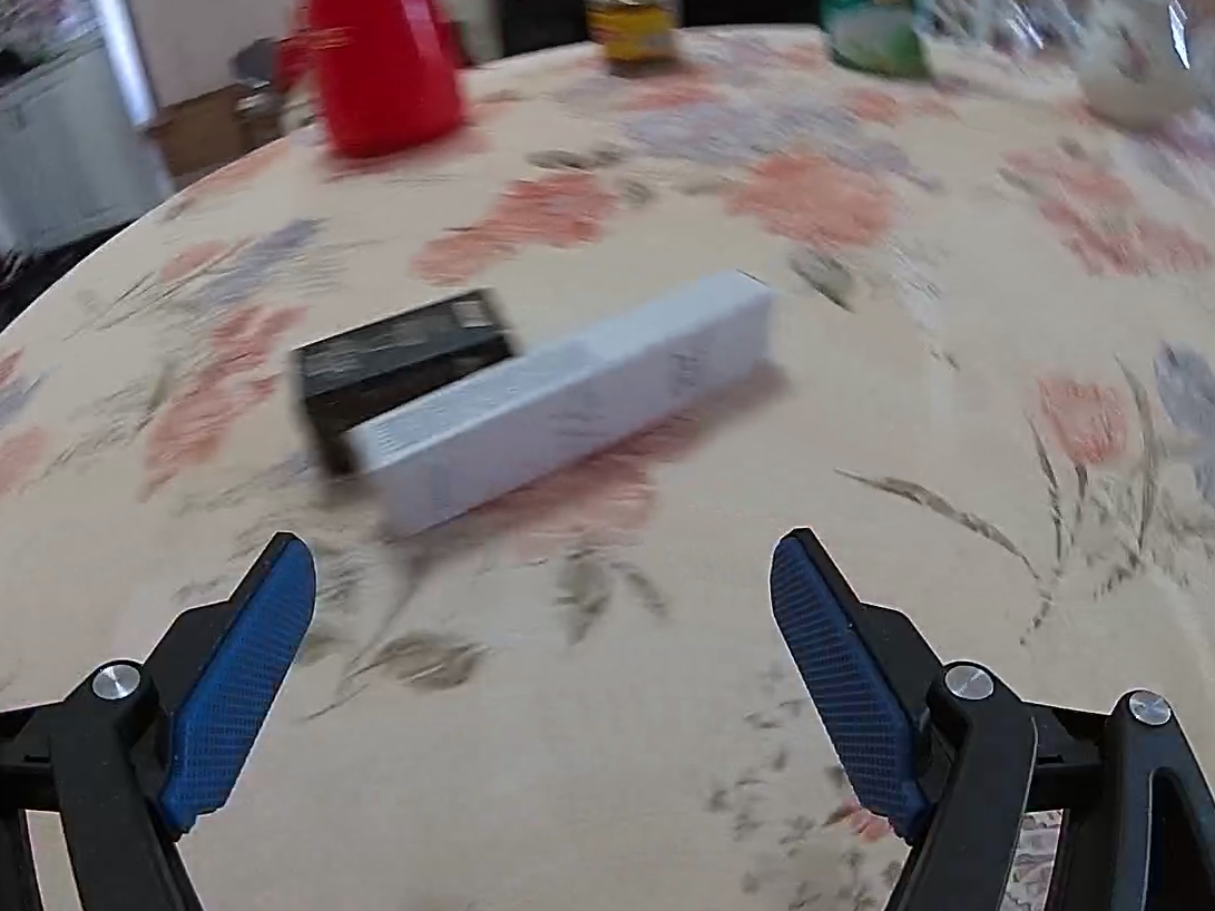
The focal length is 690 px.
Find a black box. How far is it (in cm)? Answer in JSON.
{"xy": [362, 371], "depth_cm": 24.1}
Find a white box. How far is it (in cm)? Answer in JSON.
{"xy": [541, 411], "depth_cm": 22.4}
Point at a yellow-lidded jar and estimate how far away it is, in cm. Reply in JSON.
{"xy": [635, 9], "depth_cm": 62.4}
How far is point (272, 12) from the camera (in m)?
3.363
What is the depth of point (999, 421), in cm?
22.1
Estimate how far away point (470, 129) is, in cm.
58.1
